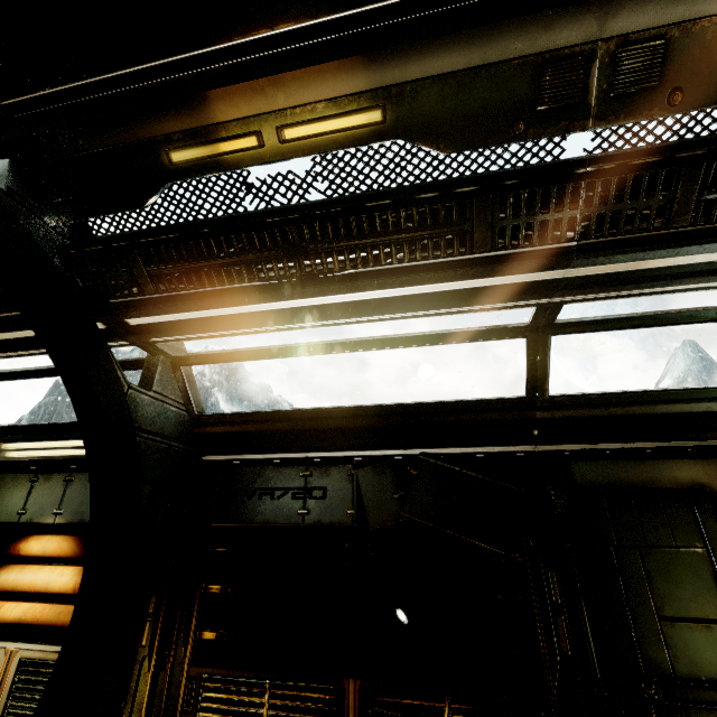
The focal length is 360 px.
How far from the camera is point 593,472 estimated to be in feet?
11.0

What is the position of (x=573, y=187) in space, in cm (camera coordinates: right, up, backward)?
(127, 101, -212)

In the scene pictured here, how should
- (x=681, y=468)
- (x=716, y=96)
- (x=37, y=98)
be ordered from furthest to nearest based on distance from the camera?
1. (x=681, y=468)
2. (x=37, y=98)
3. (x=716, y=96)

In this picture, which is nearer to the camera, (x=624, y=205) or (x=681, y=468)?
(x=624, y=205)

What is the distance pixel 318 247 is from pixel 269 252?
358 mm

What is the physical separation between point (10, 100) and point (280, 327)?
7.34ft

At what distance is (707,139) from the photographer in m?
1.90

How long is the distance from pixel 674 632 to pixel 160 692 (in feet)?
14.1

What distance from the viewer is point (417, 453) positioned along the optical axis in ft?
12.1

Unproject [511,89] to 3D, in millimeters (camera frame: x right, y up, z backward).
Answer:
(819, 1444, -1921)

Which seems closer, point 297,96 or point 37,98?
point 297,96

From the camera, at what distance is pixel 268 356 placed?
3.57 m

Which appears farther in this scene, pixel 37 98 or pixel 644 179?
pixel 37 98

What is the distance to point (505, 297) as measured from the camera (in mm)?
2682

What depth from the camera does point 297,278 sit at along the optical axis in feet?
8.43

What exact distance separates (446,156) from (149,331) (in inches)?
109

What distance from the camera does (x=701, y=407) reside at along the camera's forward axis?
3.12m

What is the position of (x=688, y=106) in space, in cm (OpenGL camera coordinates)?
(171, 131, -186)

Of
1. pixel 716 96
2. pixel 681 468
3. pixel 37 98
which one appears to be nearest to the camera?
pixel 716 96

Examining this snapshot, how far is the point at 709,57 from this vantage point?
177 cm

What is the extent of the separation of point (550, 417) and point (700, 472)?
1.33 meters

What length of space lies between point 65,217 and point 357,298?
217 cm

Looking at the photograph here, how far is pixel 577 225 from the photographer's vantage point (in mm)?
2199
